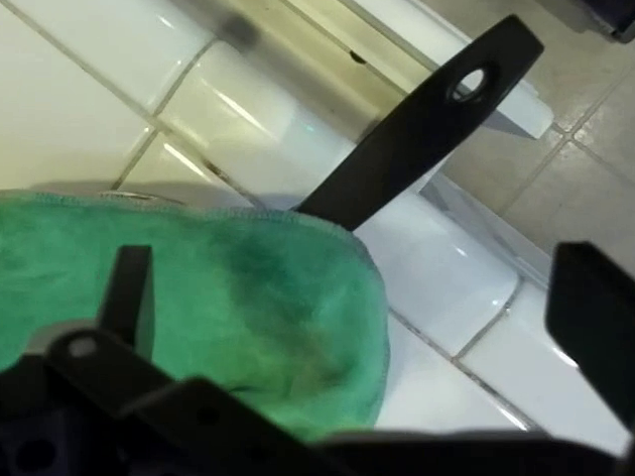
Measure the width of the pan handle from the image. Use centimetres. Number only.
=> 2.3
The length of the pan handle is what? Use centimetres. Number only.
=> 8.9
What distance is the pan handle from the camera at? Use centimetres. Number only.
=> 23.9
